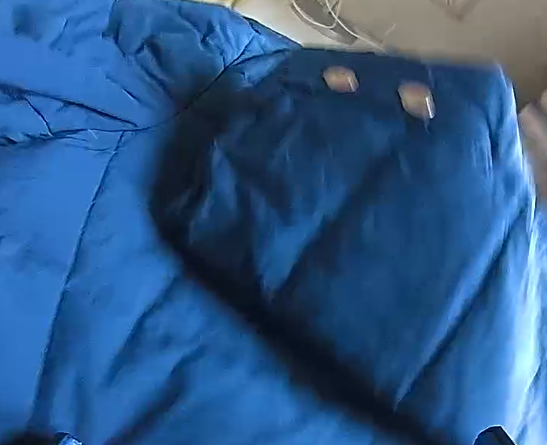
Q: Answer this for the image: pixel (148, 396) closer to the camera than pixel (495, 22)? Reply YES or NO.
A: YES.
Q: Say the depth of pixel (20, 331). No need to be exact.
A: 10 centimeters.
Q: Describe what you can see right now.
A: A blue, padded garment with stitched seams fills most of my view, and a darker-looking section of it with two pale, round buttons is on the right. Some thin, light-coloured cords or wires are visible against a pale background at the top. Parts of the picture are blurred, and small dark tips show at the bottom edge.
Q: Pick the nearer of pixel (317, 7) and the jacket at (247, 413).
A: The jacket at (247, 413).
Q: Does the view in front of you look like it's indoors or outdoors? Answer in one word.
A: Indoors
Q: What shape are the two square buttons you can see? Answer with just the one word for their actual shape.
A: Round
